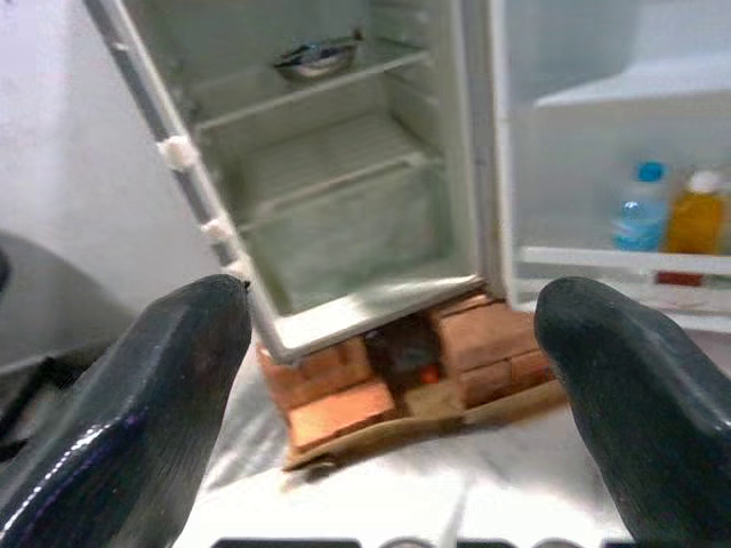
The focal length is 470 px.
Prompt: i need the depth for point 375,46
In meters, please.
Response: 0.786 meters.

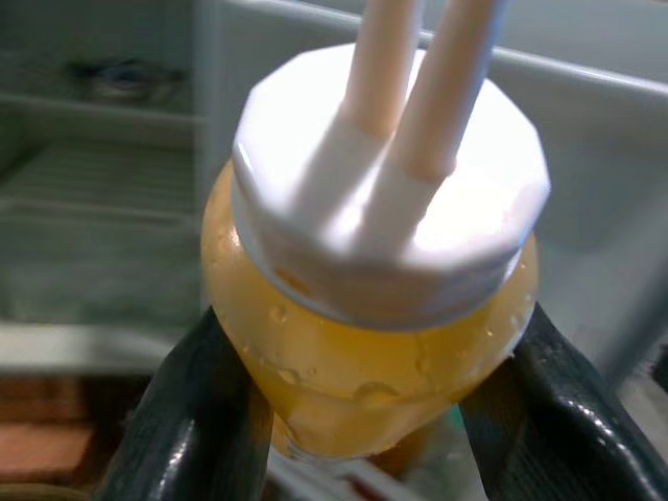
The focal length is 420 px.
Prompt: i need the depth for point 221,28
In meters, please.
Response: 0.311 meters.

